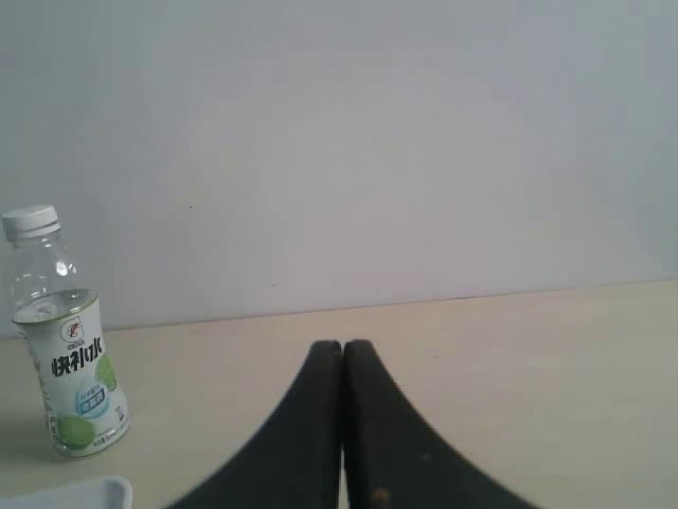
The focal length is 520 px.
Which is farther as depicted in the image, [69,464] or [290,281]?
[290,281]

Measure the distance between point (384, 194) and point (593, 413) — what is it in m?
0.334

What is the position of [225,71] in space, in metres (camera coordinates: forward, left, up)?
(0.616, 0.132, 0.193)

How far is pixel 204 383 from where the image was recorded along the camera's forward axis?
22.82 inches

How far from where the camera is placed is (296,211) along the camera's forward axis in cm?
67.7

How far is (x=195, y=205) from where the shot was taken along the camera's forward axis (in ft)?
2.223

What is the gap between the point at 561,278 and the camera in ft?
2.306

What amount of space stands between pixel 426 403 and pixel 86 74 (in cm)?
53.2

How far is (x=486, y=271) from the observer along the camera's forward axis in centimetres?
70.2

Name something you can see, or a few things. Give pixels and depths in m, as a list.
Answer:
- bottle (70, 366): 0.453 m
- tray (74, 493): 0.424 m

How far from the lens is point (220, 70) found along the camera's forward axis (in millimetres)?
616

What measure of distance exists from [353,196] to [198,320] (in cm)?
28.3

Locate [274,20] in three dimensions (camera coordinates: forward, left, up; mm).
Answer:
(594, 71, 244)

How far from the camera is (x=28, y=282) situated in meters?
0.436

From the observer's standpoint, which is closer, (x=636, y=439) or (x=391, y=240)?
(x=636, y=439)

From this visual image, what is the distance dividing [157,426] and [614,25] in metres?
0.648

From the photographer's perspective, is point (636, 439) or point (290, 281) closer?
point (636, 439)

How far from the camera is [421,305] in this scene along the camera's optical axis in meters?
0.701
